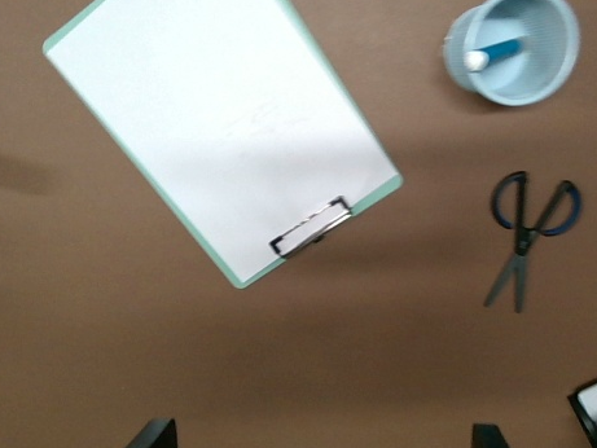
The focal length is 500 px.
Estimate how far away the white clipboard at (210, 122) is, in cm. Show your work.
True span ≈ 22.2 cm
Edge pixels: (145, 176), (313, 39)
Apparent span = sqrt((313 - 145)^2 + (176 - 39)^2) = 217 px
Depth = focal length * true span / apparent span = 500 * 22.2 / 217 = 51.2 cm
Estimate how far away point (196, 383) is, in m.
0.606
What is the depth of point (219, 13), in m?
0.474
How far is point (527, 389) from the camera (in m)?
0.619
